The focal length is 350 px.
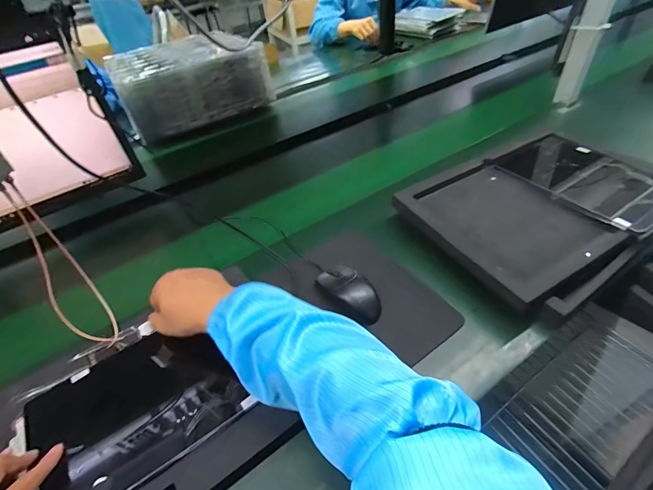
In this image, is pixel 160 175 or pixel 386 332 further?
pixel 160 175

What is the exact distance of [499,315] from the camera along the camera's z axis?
0.494 meters

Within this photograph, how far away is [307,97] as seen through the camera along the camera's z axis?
116.8cm

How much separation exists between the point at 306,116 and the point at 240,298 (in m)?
0.977

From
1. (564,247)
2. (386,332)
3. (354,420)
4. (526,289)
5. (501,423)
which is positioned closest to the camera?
(354,420)

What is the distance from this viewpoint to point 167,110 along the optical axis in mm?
952

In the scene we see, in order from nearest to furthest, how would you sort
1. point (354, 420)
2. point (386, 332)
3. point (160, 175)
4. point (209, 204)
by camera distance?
point (354, 420) → point (386, 332) → point (209, 204) → point (160, 175)

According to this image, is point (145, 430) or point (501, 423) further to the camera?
point (145, 430)

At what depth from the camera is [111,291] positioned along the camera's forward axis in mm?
621

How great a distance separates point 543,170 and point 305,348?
3.451 ft

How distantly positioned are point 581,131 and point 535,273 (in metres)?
1.077

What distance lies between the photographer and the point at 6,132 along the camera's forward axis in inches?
23.01

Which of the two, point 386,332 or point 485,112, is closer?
point 386,332

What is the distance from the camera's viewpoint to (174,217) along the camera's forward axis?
0.807 metres

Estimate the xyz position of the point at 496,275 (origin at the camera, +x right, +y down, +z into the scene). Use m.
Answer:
(0.238, 0.043, 0.485)

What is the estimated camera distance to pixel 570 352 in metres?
0.625

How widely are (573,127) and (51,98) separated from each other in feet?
4.952

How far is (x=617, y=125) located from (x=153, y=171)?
1.472 meters

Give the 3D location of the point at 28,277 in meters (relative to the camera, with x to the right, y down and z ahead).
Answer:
(-0.601, 0.065, 0.707)

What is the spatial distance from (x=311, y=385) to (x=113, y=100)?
4.411 ft

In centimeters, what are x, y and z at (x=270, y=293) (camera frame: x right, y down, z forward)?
(-5.9, 5.2, 37.1)

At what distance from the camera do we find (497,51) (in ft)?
4.798

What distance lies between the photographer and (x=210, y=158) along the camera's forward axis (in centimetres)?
107.9
